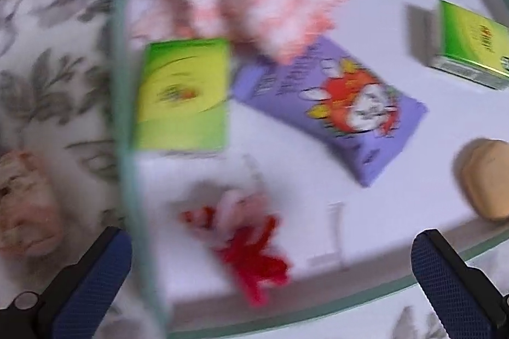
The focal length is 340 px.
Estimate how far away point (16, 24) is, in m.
0.211
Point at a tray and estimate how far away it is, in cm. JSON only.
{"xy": [346, 238], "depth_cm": 17.3}
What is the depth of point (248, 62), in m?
0.193
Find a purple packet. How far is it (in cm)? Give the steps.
Pixel: (324, 94)
Edges: (267, 58), (401, 150)
Size in the image = √((401 - 267)² + (150 - 58)²) = 163 px
True size ≈ 9.2 cm
Distance = focal length · true size / size in the image = 340 · 9.2 / 163 = 19.2 cm
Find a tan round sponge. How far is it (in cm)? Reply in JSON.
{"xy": [495, 171], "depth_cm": 17.0}
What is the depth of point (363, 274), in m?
0.167
